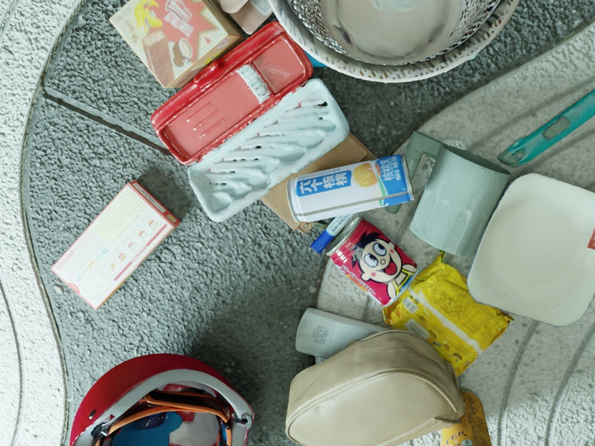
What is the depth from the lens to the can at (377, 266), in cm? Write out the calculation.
Edge pixels: (340, 232), (403, 288)
Real span across the view ≈ 9.9 cm
Span in pixels = √((403 − 340)² + (288 − 232)²) = 84 px
Focal length ≈ 630 px
Distance = focal length × real span ÷ span in pixels = 630 × 9.9 ÷ 84 = 74.2 cm
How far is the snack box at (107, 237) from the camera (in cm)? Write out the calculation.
Edge pixels: (157, 199), (73, 291)
Real span across the view ≈ 15.3 cm
Span in pixels = √((157 − 73)² + (291 − 199)²) = 125 px
Distance = focal length × real span ÷ span in pixels = 630 × 15.3 ÷ 125 = 77.1 cm
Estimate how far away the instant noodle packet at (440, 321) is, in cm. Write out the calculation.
Edge pixels: (412, 279), (485, 349)
Real span across the view ≈ 12.3 cm
Span in pixels = √((485 − 412)² + (349 − 279)²) = 101 px
Distance = focal length × real span ÷ span in pixels = 630 × 12.3 ÷ 101 = 76.7 cm
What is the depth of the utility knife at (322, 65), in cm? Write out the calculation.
Edge pixels: (307, 57), (474, 59)
Real span across the view ≈ 18.9 cm
Span in pixels = √((474 − 307)² + (59 − 57)²) = 167 px
Distance = focal length × real span ÷ span in pixels = 630 × 18.9 ÷ 167 = 71.3 cm
